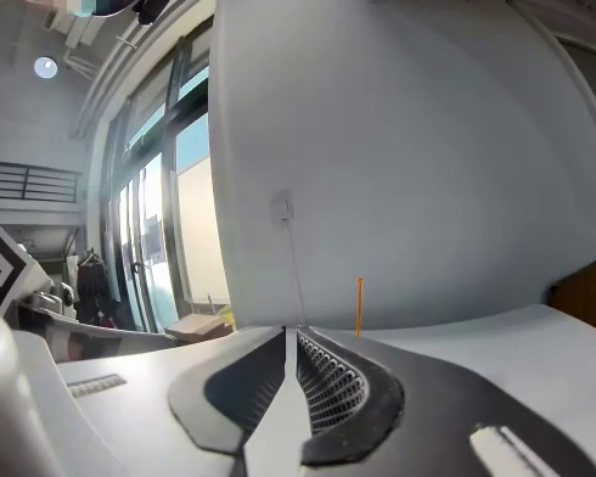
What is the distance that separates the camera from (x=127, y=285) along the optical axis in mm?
2044

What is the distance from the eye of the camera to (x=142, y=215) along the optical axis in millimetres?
1776

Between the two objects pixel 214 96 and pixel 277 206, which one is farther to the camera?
pixel 214 96

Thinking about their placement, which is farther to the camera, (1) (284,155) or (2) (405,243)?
(1) (284,155)

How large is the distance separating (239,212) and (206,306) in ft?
3.334

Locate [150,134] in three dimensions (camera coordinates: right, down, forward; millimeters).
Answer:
(-1717, -1216, 1627)

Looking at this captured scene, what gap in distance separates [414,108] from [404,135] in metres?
0.132

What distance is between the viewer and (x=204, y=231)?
1.387 metres

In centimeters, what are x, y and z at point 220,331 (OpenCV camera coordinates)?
(-36.5, 44.2, 78.1)

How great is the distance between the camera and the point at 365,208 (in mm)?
655

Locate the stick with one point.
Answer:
[359,307]

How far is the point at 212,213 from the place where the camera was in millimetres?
1345

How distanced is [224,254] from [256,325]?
1.265 feet

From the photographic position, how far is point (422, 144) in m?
0.563

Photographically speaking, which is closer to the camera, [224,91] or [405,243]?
[405,243]

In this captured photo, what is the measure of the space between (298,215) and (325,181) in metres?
0.176

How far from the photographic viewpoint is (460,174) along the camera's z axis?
51.7cm

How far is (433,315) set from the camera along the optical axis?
1.828ft
